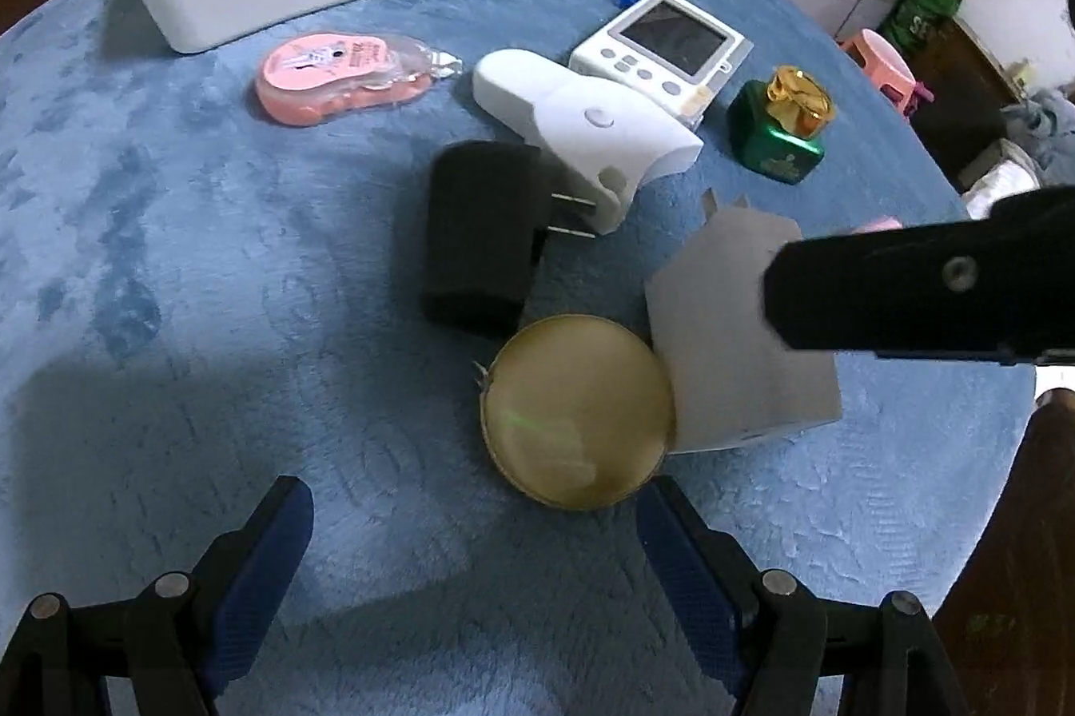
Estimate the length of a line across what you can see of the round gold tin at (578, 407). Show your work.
True span ≈ 5.1 cm
Edges: (518, 491), (632, 333)
Apparent span = √((632 - 518)² + (491 - 333)²) = 195 px
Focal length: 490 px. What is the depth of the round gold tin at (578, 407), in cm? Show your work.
Distance from the camera = focal length · true span / apparent span = 490 · 5.1 / 195 = 12.8 cm
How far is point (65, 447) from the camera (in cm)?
12.2
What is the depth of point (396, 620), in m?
0.116
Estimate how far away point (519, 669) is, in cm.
11.3
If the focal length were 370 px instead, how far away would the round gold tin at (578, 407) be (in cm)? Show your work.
Distance from the camera = focal length · true span / apparent span = 370 · 5.1 / 195 = 9.7 cm
